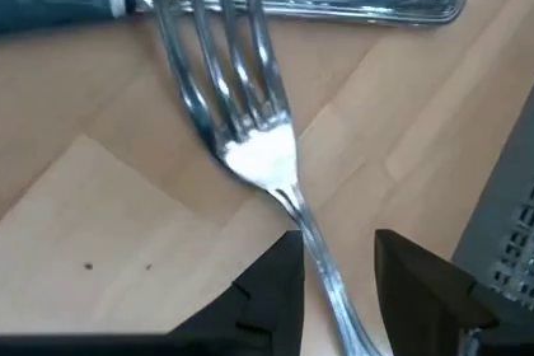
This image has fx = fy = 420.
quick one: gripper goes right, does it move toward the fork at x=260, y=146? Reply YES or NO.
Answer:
NO
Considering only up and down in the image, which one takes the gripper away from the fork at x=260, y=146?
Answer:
Down
